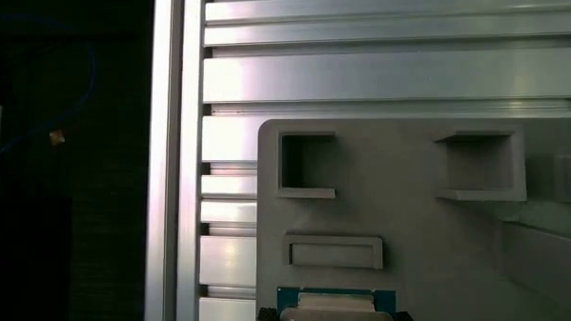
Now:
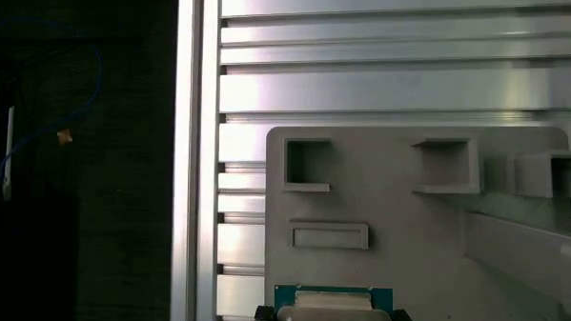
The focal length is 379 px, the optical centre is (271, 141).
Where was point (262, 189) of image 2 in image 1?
[253, 194]
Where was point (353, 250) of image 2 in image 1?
[363, 270]
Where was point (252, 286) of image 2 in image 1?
[240, 310]
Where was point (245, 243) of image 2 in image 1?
[233, 259]
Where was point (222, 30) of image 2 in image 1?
[207, 5]
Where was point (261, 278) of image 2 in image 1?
[251, 301]
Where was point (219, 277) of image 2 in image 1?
[202, 300]
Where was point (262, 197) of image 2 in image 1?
[253, 204]
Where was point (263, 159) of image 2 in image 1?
[254, 158]
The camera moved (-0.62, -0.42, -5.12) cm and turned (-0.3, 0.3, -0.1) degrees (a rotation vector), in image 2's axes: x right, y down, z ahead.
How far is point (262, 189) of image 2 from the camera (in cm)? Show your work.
Match in image 1: (253, 194)
Lens distortion: small
Without the rotation = (253, 194) rotated by (0.3, -0.3, 0.1) degrees = (251, 192)
Parallax in x = 251 - 262 = -11 px
Pixels from centre = 251 - 271 = -20 px
Depth = (focal length × move right - pixels from centre × move ahead) / parallax = (379 × (-0.62) - (-20) × (-5.12)) / (-11) = (-234.98 - 102.4) / (-11) = -337.38 / (-11) = 30.7 cm
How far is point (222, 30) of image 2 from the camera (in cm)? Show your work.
Match in image 1: (207, 5)
Lens distortion: small
Without the rotation = (207, 5) rotated by (0.3, -0.3, 0.1) degrees = (205, 3)
Parallax in y = 3 - 30 = -27 px
Pixels from centre = 3 - 141 = -138 px
Depth = (focal length × move down - pixels from centre × move ahead) / parallax = (379 × (-0.42) - (-138) × (-5.12)) / (-27) = (-159.18 - 706.56) / (-27) = -865.74 / (-27) = 32.1 cm
